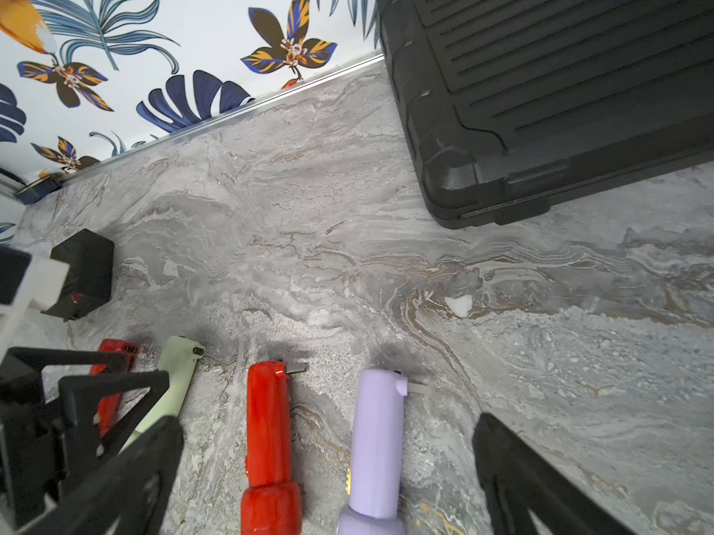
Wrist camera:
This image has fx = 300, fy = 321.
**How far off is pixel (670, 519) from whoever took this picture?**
roughly 193 mm

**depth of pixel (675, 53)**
roughly 211 mm

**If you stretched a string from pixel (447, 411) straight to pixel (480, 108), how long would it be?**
roughly 217 mm

